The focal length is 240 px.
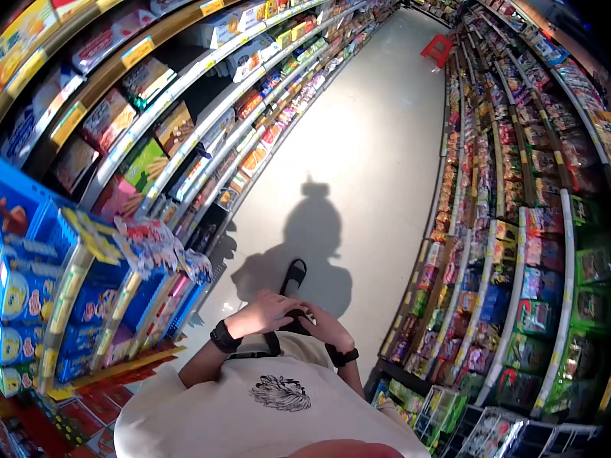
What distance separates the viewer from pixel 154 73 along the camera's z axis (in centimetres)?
42.7

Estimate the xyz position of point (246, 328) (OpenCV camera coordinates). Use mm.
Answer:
(-113, 191, 413)

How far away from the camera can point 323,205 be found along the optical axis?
162.0 centimetres

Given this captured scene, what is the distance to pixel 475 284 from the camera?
1020mm

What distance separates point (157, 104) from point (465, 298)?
1518mm

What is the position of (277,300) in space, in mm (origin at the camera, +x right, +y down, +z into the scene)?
(-61, 156, 494)

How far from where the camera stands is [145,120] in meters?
0.466

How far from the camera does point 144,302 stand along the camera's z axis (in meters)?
0.613

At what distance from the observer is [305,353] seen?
0.522 m

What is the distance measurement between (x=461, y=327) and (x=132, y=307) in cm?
142.8

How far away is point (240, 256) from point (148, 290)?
85.7 centimetres

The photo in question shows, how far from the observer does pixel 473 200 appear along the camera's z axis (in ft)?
4.329

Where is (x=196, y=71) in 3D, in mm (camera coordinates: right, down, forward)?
(-317, -480, 532)

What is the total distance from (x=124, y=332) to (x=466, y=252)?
170.5 cm

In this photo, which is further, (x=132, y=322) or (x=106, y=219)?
(x=132, y=322)

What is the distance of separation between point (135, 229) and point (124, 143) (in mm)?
230

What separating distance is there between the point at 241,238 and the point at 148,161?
0.968 m

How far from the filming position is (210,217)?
132.6cm

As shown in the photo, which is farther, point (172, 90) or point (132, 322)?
point (132, 322)

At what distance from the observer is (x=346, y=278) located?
1541 mm
